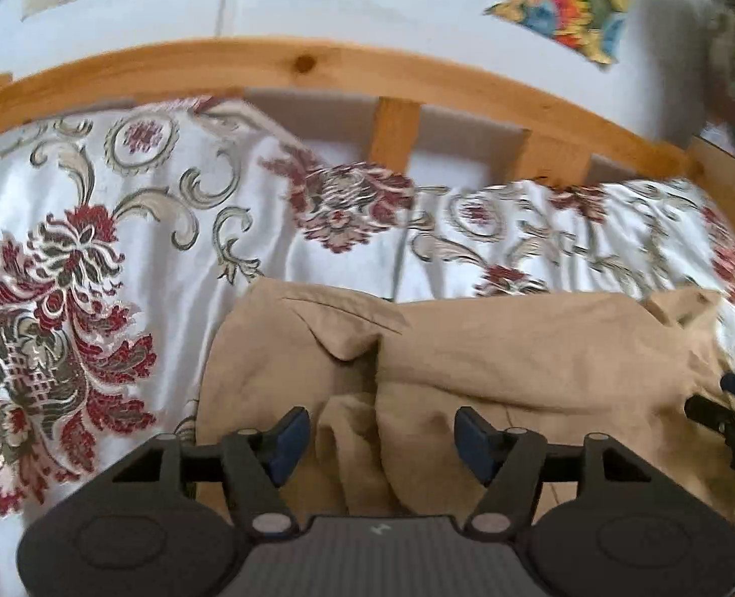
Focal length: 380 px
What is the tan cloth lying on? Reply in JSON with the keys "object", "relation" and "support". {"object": "tan cloth", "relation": "on", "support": "shiny white patterned fabric"}
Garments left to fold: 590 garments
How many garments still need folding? There are 590 garments left to fold.
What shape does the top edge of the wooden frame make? It makes a gentle arch that curves down toward the sides.
Estimate the camera's range to the bed rail at (x=297, y=66). 12.4 in.
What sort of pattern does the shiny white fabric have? It has a floral pattern with dark red flowers and curling beige scrolls.
What's the camera depth reading for the surface at (x=424, y=175)? 17.5 in.
